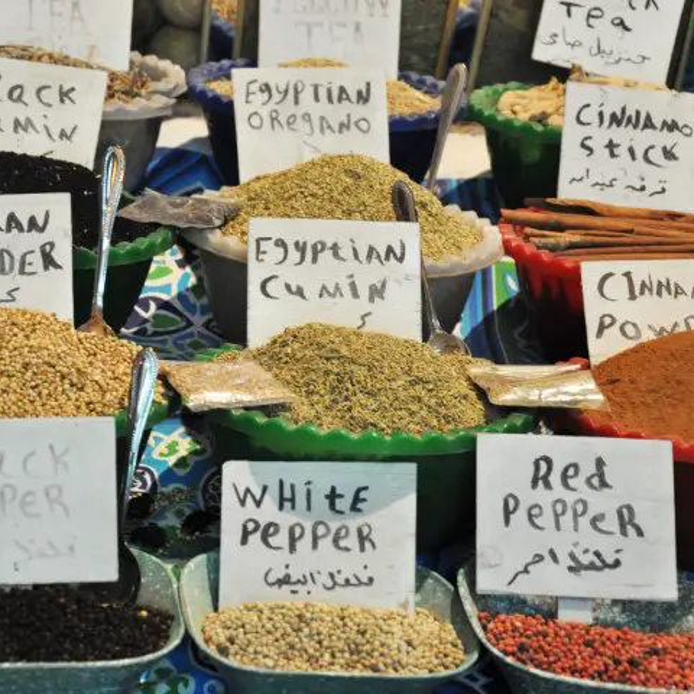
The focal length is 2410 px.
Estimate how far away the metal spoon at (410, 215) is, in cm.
164.3
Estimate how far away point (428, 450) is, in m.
1.447
